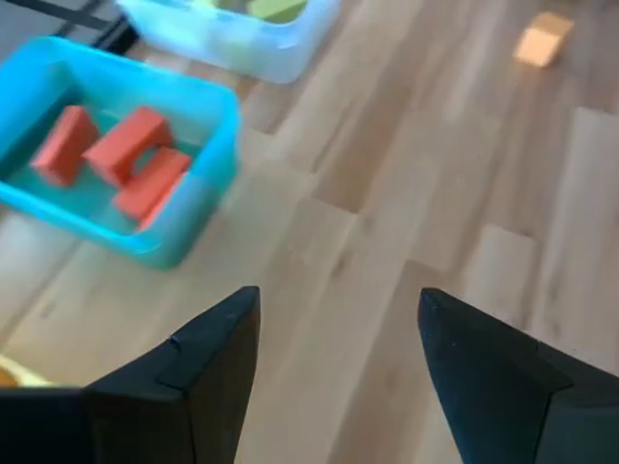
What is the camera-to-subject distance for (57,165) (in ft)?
1.033

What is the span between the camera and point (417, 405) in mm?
246

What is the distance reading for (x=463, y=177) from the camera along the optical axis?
1.064ft

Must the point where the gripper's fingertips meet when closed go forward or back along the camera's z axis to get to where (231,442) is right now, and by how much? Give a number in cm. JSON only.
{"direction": "back", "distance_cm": 3.1}

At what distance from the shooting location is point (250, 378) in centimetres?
9.4

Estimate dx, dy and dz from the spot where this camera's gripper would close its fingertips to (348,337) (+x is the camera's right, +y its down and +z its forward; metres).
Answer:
(0.015, 0.047, 0.158)

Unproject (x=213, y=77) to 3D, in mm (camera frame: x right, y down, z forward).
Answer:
(-89, -142, 386)

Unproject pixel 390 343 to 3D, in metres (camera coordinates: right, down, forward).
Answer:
(0.051, 0.071, 0.265)

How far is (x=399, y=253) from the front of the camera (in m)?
0.295

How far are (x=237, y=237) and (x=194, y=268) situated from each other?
0.038 m

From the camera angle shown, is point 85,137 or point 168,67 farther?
point 168,67

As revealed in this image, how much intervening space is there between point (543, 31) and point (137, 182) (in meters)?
0.361

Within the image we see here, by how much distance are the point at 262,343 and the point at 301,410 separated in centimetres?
4.8

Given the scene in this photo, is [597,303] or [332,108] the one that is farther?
[332,108]

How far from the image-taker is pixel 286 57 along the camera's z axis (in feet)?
1.143

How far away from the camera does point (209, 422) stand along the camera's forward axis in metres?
0.064

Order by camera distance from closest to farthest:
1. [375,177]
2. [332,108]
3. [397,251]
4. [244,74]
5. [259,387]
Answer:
[259,387]
[397,251]
[375,177]
[332,108]
[244,74]

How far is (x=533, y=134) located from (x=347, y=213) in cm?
17.2

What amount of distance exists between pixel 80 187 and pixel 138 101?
83mm

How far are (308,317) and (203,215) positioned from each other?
0.342 ft

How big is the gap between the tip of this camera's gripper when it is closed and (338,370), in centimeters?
16.3

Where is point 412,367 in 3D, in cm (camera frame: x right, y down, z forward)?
(6.3, 8.4, 25.7)

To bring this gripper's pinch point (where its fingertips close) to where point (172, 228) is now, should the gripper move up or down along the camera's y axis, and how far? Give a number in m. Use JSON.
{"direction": "up", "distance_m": 0.022}

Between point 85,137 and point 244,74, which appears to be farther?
point 244,74

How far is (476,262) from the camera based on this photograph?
0.289m

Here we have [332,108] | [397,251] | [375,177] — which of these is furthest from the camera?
[332,108]

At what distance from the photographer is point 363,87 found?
375 millimetres
